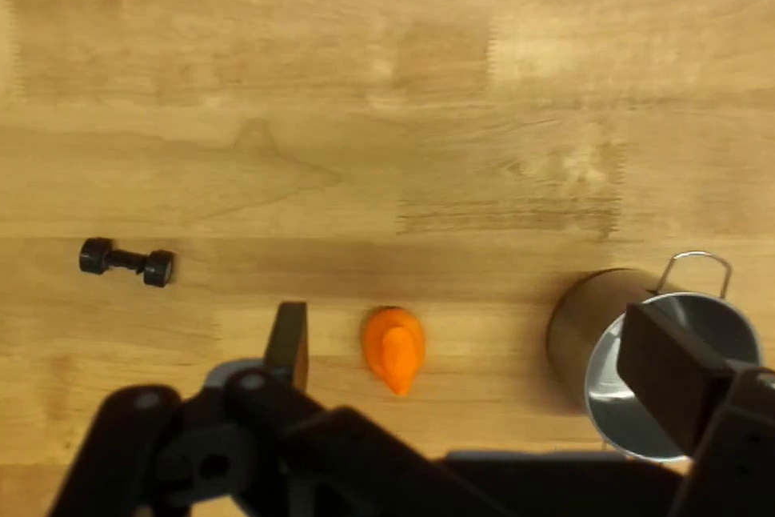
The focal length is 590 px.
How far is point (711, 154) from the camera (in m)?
0.353
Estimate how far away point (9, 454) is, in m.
0.389
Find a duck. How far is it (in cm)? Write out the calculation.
Location: (394, 345)
Edges: (393, 306), (393, 392)
Size in pixels = 392 - 306 = 86 px
Physical size ~ 5.1 cm
Depth = focal length * physical size / size in pixels = 590 * 5.1 / 86 = 35.0 cm
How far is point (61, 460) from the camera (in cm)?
39.0
